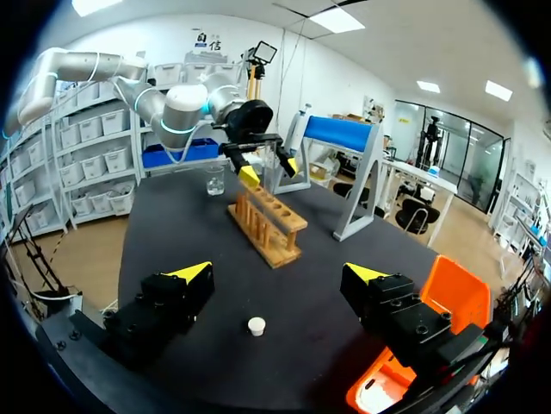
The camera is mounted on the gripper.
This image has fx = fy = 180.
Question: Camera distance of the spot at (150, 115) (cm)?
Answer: approximately 38.1 cm

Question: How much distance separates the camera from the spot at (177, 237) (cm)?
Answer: approximately 36.6 cm

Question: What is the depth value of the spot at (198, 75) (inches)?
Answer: approximately 55.9 in

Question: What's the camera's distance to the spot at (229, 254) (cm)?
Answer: approximately 34.4 cm

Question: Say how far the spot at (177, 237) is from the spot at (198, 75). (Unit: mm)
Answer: approximately 1853 mm

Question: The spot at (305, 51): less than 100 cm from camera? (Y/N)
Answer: N

